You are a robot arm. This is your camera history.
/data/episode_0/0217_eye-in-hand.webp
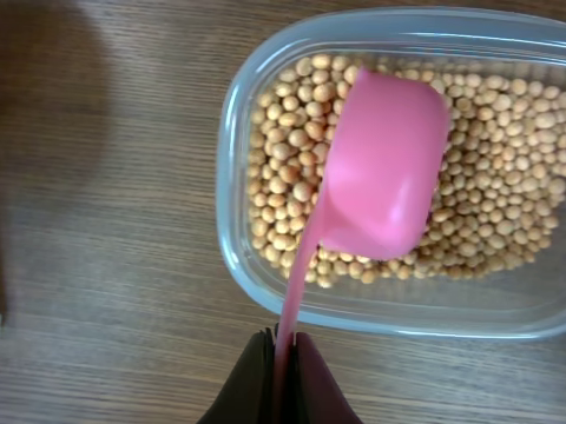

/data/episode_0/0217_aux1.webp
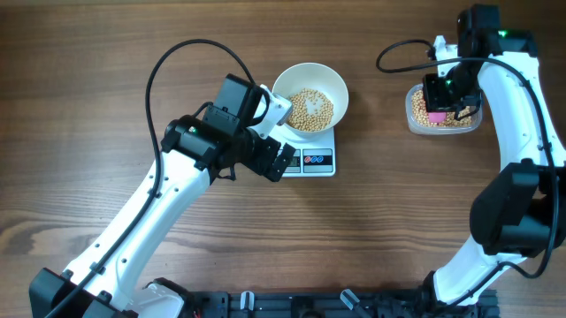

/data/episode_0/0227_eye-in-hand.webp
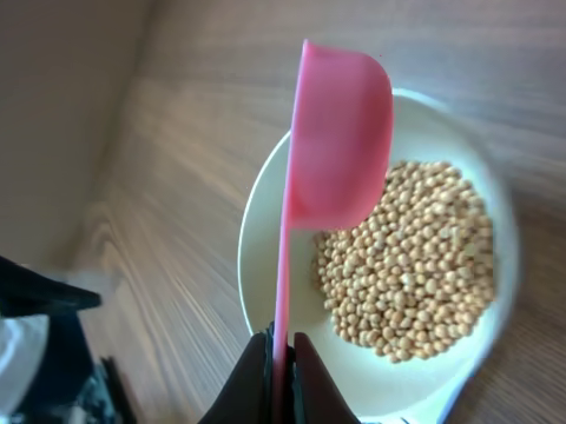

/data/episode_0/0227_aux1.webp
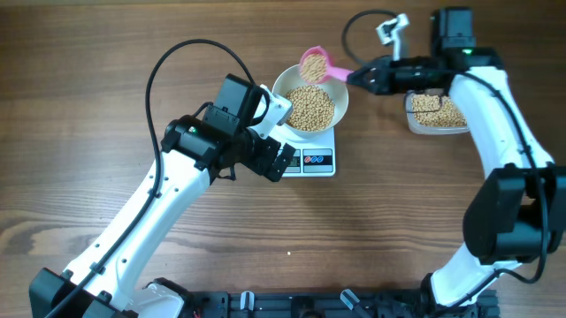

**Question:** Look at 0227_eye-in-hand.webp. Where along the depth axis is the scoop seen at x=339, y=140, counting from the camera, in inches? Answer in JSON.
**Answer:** {"value_in": 4}

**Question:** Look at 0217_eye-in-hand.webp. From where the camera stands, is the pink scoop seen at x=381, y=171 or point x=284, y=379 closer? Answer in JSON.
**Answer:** {"value": "point x=284, y=379"}

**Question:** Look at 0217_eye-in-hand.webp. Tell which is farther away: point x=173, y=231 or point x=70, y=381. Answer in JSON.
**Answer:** {"value": "point x=70, y=381"}

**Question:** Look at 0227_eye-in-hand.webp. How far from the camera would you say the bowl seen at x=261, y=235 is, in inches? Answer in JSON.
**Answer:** {"value_in": 11}

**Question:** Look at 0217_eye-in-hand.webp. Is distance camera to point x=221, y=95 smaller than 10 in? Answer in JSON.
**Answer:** {"value": true}

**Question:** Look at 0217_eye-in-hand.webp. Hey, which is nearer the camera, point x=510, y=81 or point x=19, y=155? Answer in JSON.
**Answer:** {"value": "point x=510, y=81"}

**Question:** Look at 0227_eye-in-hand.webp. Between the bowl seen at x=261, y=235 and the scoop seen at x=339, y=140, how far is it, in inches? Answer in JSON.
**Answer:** {"value_in": 6}

